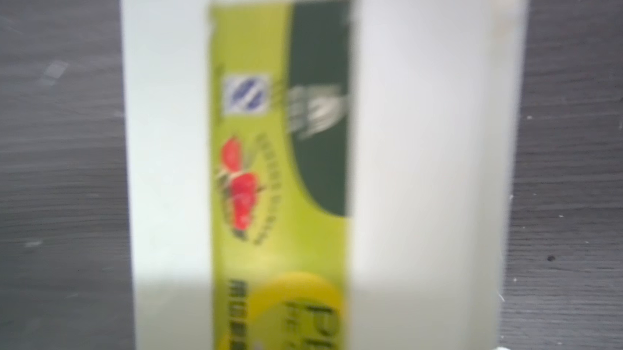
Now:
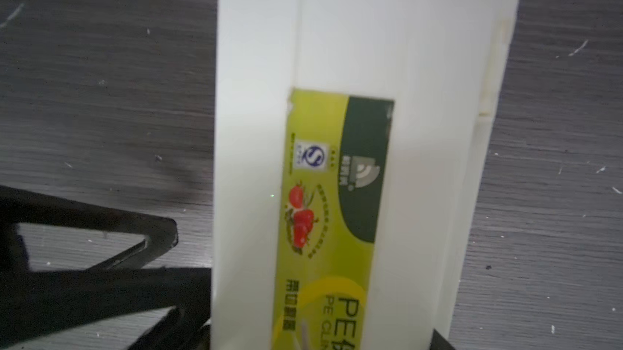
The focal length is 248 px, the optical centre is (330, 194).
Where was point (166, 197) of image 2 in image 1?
hidden
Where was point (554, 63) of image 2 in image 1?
[579, 5]
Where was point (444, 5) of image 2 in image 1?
out of view
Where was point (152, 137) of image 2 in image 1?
hidden
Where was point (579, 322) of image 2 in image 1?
out of view
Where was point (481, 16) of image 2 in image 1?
out of view
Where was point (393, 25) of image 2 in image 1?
out of view
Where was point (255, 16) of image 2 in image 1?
out of view
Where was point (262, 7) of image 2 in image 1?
out of view
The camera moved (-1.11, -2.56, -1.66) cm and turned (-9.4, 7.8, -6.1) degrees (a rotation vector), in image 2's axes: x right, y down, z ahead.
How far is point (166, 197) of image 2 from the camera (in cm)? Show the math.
Same point in image 1: hidden, so can't triangulate
Depth by eye ≈ 16.5 cm
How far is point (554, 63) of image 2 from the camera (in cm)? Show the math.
Same point in image 1: (579, 5)
Lens distortion: small, but non-square pixels can throw off triangulation
Depth by eye ≈ 14.4 cm
